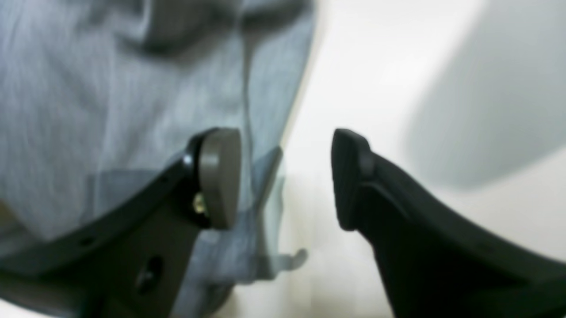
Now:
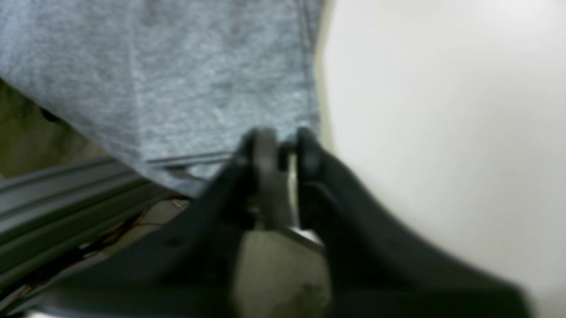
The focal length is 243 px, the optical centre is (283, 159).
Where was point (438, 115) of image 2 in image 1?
[319, 257]
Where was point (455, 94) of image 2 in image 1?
[330, 246]
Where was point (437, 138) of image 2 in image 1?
[318, 271]
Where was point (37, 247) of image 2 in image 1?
out of view
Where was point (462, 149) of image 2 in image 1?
[334, 279]
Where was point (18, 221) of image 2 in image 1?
out of view
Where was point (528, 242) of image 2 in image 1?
out of view
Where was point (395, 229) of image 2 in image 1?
on the gripper
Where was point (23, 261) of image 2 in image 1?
out of view
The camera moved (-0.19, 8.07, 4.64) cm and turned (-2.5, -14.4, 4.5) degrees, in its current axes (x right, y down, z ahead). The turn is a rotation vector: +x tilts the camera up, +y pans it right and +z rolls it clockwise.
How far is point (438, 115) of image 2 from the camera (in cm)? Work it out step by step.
In image 1: (319, 257)
Lens distortion: small
With the camera's turn undone = (319, 257) rotated by (2.5, 14.4, -4.5) degrees = (392, 246)
Disparity in y = 246 - 115 = 131 px
Pixels from centre = 246 - 159 = 87 px
Depth = (focal length · move down - pixels from centre · move ahead) / disparity = (243 · 8.07 - 87 · 4.64) / 131 = (1961.01 - 403.68) / 131 = 1557.33 / 131 = 11.9 cm
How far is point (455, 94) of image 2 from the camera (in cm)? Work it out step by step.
In image 1: (330, 246)
Lens distortion: small
With the camera's turn undone = (330, 246) rotated by (2.5, 14.4, -4.5) degrees = (404, 235)
Disparity in y = 235 - 94 = 141 px
Pixels from centre = 235 - 159 = 76 px
Depth = (focal length · move down - pixels from centre · move ahead) / disparity = (243 · 8.07 - 76 · 4.64) / 141 = (1961.01 - 352.64) / 141 = 1608.37 / 141 = 11.4 cm
